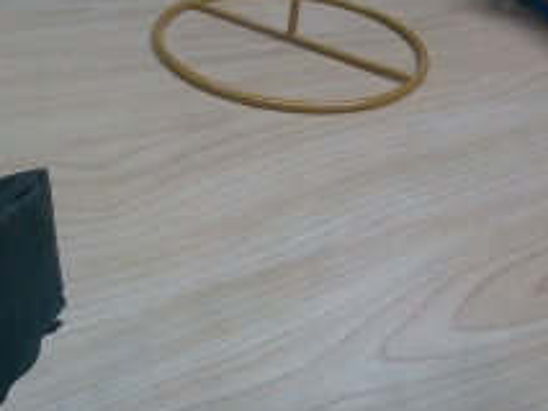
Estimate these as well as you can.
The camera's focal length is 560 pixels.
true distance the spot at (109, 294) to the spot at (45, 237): 3.8 in
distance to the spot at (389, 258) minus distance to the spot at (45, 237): 4.5 in
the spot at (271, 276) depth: 7.4 in
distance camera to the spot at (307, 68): 11.9 in
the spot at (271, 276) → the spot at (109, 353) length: 2.2 in
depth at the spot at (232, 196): 8.5 in
